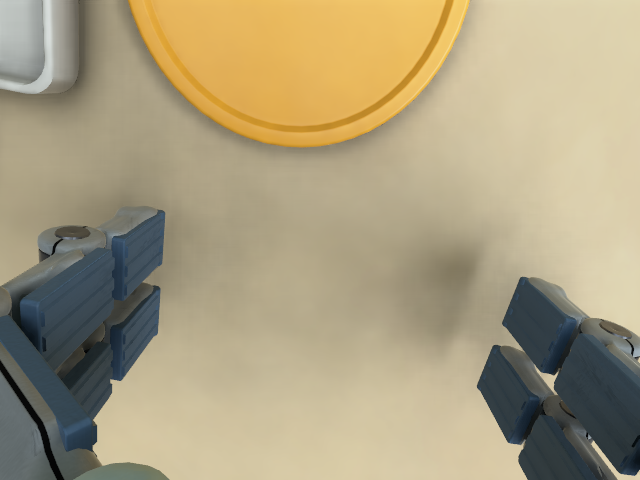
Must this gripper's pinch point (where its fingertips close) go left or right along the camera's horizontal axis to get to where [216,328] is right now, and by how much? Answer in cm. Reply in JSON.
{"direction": "left", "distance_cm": 4.8}

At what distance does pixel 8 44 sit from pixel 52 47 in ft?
0.088

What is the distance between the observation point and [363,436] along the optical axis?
194 mm

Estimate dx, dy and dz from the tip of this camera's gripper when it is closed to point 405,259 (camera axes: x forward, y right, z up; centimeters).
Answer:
(1.6, 2.9, 1.5)

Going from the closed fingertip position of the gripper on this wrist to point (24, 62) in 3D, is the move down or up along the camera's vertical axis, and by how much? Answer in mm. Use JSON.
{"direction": "up", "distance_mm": 81}

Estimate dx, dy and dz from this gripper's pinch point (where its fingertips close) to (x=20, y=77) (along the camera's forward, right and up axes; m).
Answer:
(-0.013, -0.101, 0.075)

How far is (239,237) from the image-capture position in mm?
160

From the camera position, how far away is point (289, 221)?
15.8 centimetres

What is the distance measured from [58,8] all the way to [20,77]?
29 millimetres

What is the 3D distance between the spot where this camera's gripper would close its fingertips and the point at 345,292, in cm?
2.2

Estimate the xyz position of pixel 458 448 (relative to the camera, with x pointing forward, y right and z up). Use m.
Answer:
(0.196, 0.065, -0.098)

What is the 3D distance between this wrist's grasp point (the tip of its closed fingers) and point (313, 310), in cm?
2.6

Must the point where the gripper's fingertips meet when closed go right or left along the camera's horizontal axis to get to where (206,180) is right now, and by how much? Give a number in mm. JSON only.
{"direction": "left", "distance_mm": 46}

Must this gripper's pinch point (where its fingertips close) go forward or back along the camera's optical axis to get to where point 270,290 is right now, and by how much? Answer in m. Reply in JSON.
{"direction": "forward", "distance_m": 0.021}

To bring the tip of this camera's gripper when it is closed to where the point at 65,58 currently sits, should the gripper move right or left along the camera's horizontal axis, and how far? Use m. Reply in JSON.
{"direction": "left", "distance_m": 0.083}

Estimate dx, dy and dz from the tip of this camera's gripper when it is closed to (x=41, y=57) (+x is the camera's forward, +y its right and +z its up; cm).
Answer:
(-1.1, -9.5, 8.2)

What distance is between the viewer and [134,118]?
14.5 centimetres

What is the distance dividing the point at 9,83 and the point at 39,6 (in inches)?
1.08

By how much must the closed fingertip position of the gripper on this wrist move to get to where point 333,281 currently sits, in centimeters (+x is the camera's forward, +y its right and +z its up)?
(1.9, 0.1, 0.6)

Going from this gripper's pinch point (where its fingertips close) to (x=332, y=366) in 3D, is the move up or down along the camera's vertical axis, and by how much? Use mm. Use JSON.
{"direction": "down", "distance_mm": 32}
